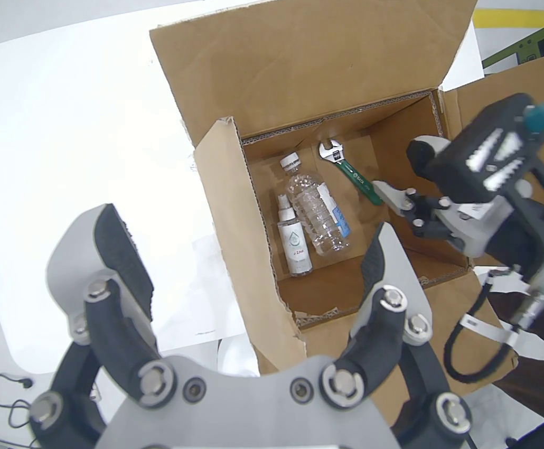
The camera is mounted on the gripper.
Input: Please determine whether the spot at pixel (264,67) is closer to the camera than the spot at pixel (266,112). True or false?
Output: True.
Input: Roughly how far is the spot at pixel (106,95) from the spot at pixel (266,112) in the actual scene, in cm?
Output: 31.7 centimetres.
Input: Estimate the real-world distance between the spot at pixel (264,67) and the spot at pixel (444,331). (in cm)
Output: 35.3 centimetres.
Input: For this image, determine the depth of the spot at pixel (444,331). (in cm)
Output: 30.9 centimetres.
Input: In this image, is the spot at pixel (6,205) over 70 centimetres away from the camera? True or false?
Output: False.
